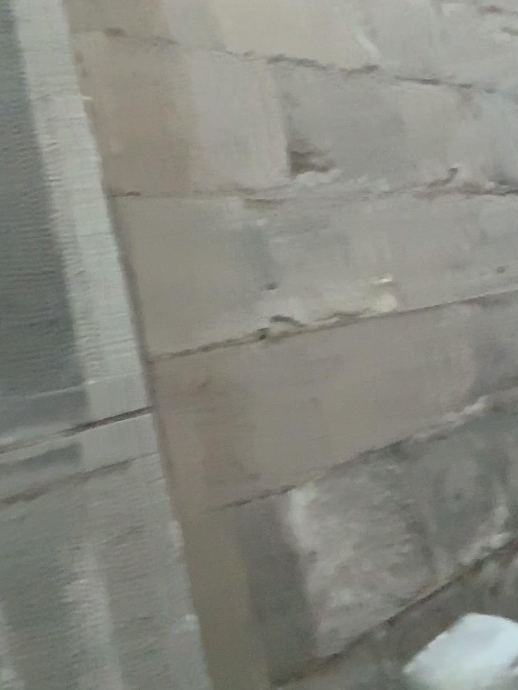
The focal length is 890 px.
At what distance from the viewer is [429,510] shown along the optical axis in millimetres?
2043

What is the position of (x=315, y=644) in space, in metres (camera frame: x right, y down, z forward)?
(0.11, 0.57, 1.73)

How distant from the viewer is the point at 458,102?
2438 millimetres

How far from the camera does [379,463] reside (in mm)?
1944

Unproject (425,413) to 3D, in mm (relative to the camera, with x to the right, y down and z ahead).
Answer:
(390, 161, 2090)

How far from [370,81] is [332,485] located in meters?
1.00

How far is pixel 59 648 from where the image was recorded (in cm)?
125

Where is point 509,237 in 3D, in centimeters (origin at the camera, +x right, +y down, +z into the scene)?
(71, -31, 251)

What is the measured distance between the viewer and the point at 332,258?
1.94 metres

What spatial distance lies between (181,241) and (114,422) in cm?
43

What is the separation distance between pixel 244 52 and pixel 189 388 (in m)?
0.74

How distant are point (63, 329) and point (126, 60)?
59 cm

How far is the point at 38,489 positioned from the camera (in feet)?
4.13

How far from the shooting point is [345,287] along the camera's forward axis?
6.41ft

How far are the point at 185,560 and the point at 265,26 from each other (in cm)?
116

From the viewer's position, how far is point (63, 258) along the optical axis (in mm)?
1329

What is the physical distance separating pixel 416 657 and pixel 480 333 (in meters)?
0.83

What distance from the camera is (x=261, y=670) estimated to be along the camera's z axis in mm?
1625
